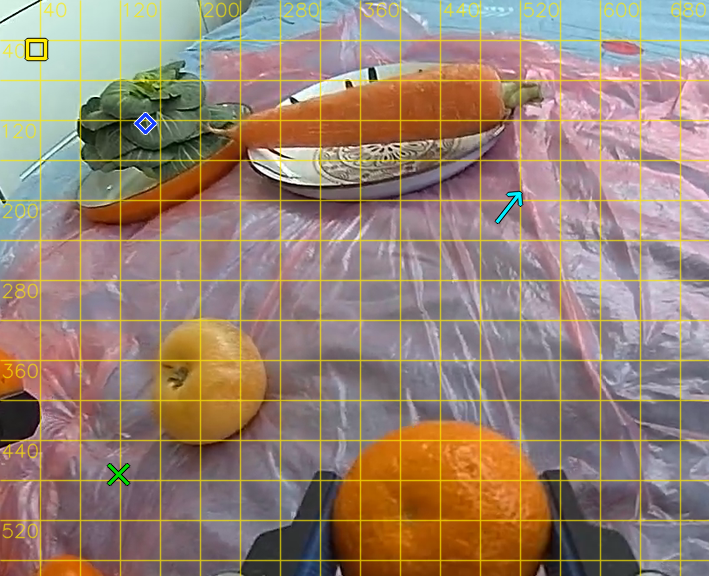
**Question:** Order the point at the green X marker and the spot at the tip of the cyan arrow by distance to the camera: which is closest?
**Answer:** the point at the green X marker

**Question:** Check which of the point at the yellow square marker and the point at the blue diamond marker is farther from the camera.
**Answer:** the point at the yellow square marker

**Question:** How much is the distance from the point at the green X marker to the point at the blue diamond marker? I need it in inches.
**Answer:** 11.2in

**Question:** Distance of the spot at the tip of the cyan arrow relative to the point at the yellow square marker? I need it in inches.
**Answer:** 40.4in

